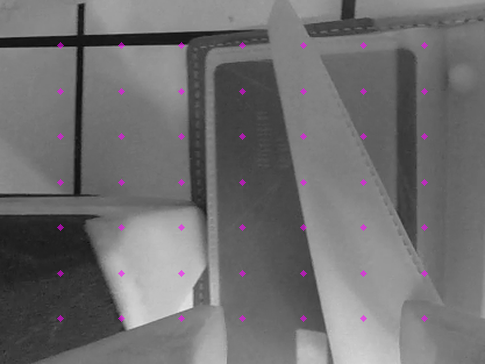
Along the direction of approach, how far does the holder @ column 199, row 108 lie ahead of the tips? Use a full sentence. Along where the gripper points, the separation between its tips and the holder @ column 199, row 108 is 6.3 centimeters.
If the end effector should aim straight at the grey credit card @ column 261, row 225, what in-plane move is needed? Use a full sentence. The end effector points straight at the grey credit card @ column 261, row 225 after shifting 1.3 centimeters left and 0.3 centimeters up.
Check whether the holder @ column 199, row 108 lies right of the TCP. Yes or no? no
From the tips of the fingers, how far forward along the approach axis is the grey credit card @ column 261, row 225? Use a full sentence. The forward distance from the fingertips along the gripper's axis to the grey credit card @ column 261, row 225 is 3.2 centimeters.
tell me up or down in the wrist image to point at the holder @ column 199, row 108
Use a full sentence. The gripper, to aim squarely at the holder @ column 199, row 108, must move in the image up.
